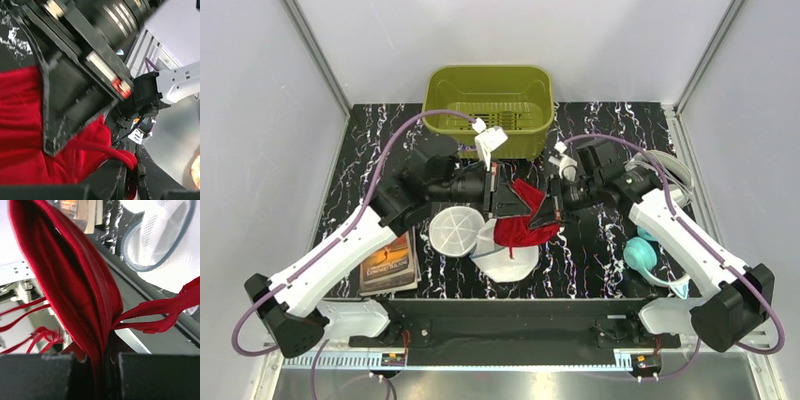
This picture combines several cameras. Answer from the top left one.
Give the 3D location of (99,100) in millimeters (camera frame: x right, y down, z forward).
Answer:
(0, 1, 208)

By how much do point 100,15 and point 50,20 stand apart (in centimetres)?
3.8

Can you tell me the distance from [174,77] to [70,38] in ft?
1.059

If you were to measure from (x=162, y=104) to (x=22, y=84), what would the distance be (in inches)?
13.50

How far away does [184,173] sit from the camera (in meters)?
0.657

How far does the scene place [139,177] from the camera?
3.39 inches

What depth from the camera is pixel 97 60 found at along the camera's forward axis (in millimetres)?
182

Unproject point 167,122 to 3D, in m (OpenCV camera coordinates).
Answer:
(0.202, 0.066, 0.685)

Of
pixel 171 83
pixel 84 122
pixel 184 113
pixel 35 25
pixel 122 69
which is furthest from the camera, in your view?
pixel 184 113

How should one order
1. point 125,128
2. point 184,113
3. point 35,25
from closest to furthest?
point 35,25
point 125,128
point 184,113

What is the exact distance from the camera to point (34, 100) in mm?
196

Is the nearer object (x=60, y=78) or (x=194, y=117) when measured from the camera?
(x=60, y=78)

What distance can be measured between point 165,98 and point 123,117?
0.144 metres

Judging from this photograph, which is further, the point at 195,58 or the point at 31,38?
the point at 195,58

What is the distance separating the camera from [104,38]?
185 millimetres

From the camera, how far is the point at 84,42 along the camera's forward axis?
0.578 ft

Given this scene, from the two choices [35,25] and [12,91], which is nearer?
[35,25]

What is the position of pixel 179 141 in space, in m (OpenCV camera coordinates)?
(0.242, 0.128, 0.689)

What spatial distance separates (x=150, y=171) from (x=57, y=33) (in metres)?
0.118

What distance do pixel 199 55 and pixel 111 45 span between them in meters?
0.669

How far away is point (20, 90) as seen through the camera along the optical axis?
192mm

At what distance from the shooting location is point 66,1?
0.163 m

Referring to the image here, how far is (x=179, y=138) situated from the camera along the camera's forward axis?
693 mm
